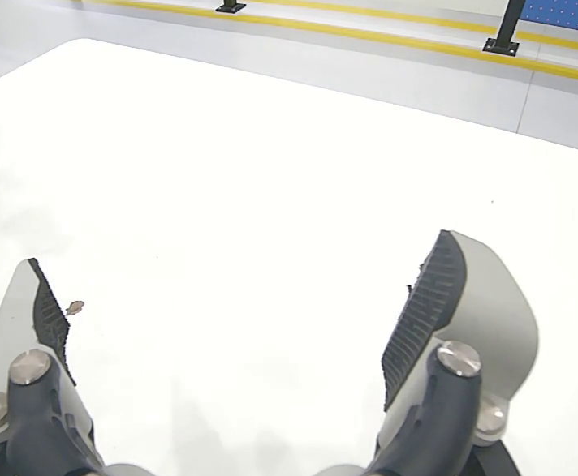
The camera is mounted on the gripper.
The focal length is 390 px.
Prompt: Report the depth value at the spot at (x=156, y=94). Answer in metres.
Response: About 0.465m

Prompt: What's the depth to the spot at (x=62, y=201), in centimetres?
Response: About 34.2cm

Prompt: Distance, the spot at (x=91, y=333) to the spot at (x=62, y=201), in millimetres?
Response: About 148mm

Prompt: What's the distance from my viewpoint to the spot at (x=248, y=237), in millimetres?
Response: About 312mm

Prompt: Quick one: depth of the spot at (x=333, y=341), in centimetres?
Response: About 25.6cm

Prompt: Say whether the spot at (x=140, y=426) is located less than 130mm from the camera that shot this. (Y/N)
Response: N

